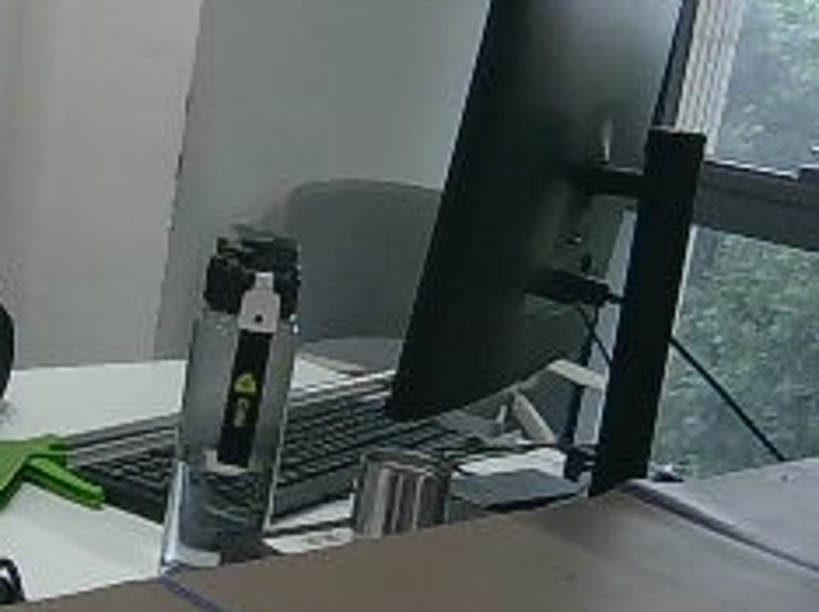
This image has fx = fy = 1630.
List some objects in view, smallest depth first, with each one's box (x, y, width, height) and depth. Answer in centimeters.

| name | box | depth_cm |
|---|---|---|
| metal cup | [350, 448, 102, 91] | 98.4 |
| clear water bottle | [161, 227, 137, 343] | 103.2 |
| black keyboard | [66, 378, 417, 143] | 144.9 |

